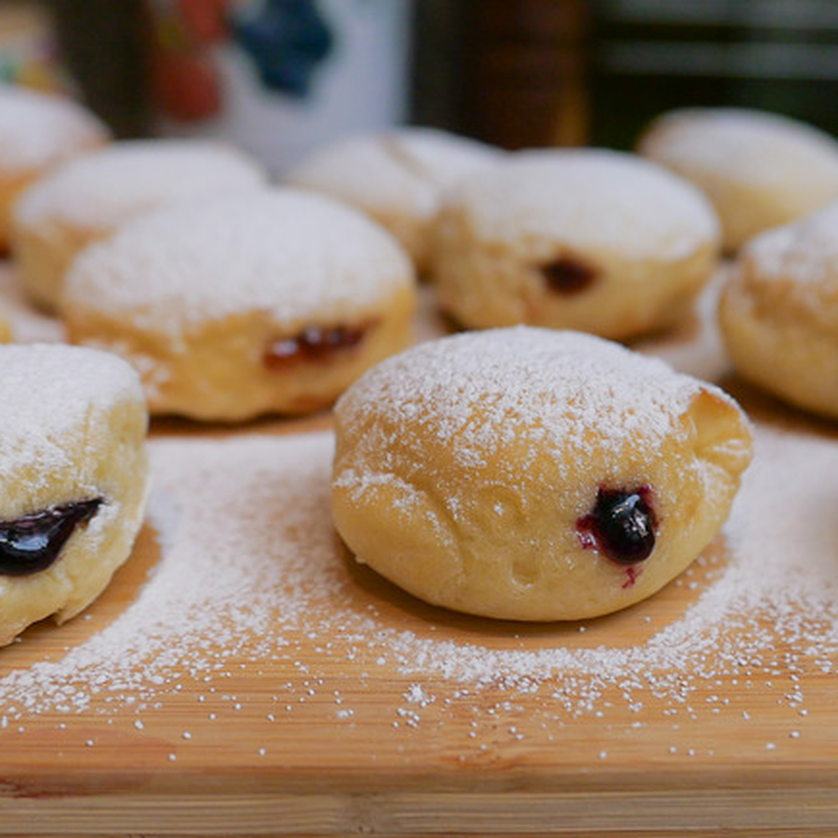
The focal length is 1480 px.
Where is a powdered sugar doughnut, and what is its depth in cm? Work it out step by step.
Location: (532, 471)
Opposite edges: (336, 471), (740, 471)
Size in the image = 740 - 336 = 404 px
Physical size ≈ 7.3 cm
Depth = focal length × physical size / size in the image = 1480 × 7.3 / 404 = 26.7 cm
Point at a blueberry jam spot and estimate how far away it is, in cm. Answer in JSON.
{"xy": [24, 538], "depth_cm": 25.5}
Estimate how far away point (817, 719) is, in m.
0.25
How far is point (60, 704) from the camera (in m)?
0.24
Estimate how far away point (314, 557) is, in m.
0.29
